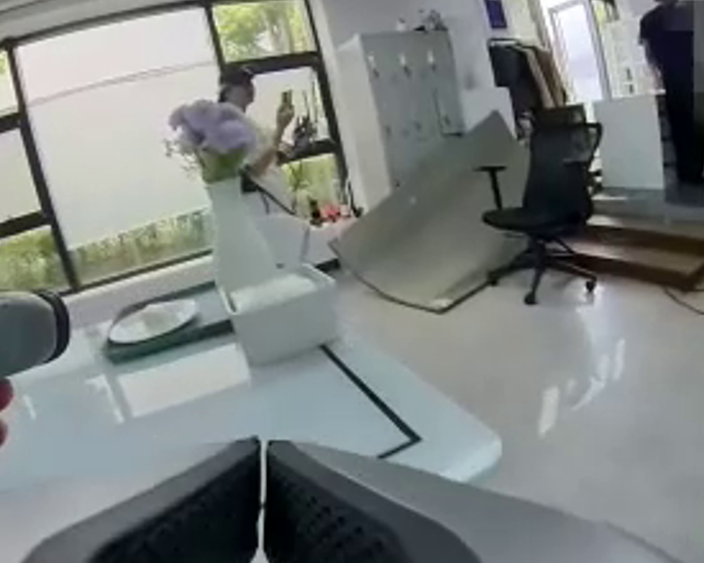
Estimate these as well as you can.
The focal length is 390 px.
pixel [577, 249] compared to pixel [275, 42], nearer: pixel [577, 249]
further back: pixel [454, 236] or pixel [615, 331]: pixel [454, 236]
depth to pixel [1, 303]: 9 centimetres
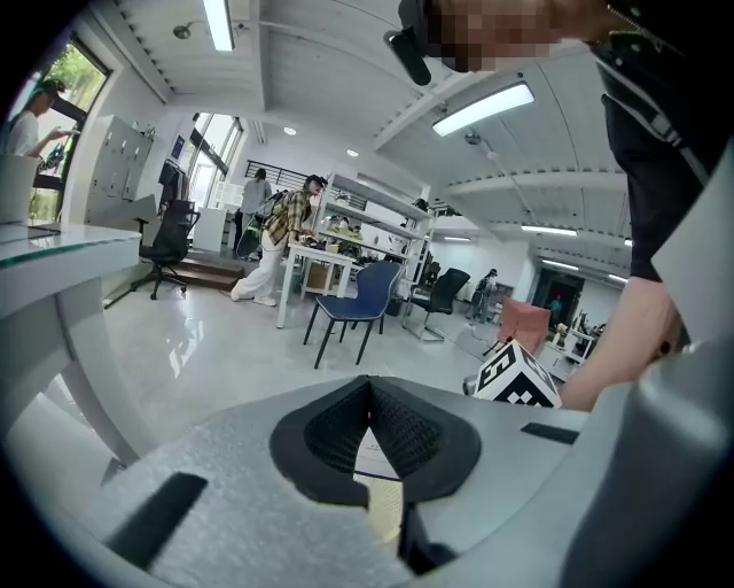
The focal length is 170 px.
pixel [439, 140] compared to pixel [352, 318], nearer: pixel [352, 318]
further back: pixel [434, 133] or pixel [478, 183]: pixel [478, 183]
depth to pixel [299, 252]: 137 centimetres
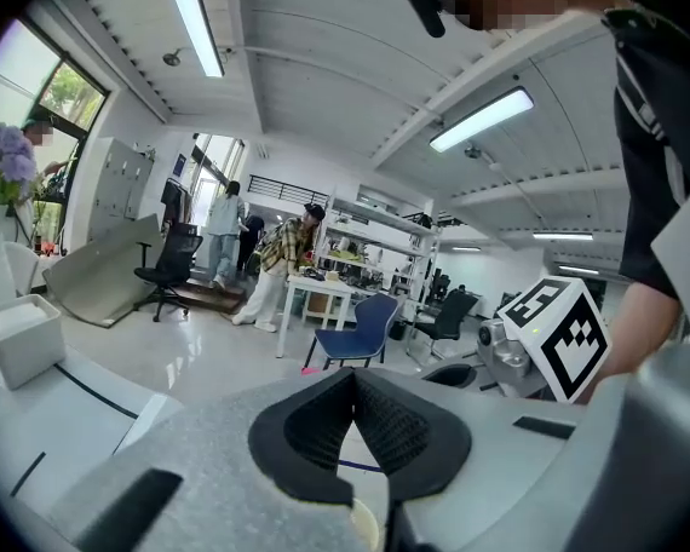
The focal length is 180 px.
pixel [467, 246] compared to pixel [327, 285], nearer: pixel [327, 285]
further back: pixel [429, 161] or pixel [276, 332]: pixel [429, 161]
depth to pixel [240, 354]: 145 centimetres
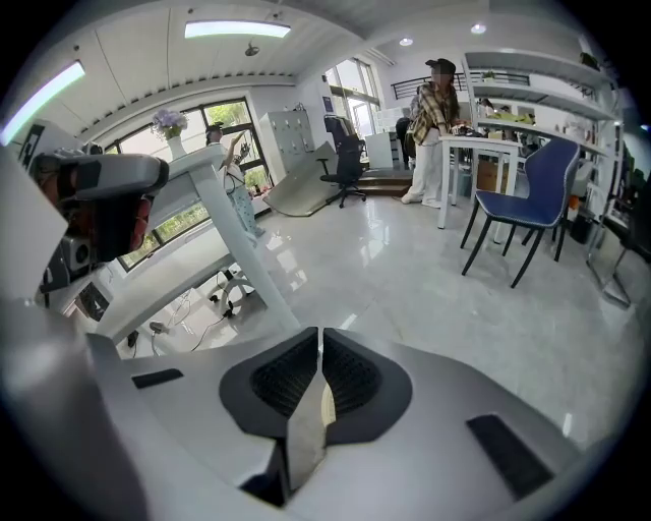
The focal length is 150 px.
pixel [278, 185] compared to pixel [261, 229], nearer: pixel [261, 229]
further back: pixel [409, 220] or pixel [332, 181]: pixel [332, 181]
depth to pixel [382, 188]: 224 centimetres
